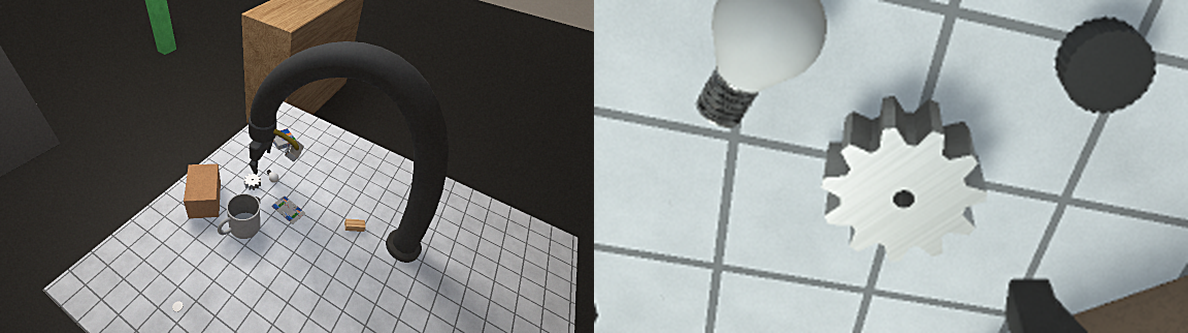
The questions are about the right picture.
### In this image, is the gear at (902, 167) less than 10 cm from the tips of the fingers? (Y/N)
Y

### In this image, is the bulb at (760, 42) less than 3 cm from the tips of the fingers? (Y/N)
N

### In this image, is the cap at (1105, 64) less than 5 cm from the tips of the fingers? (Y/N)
N

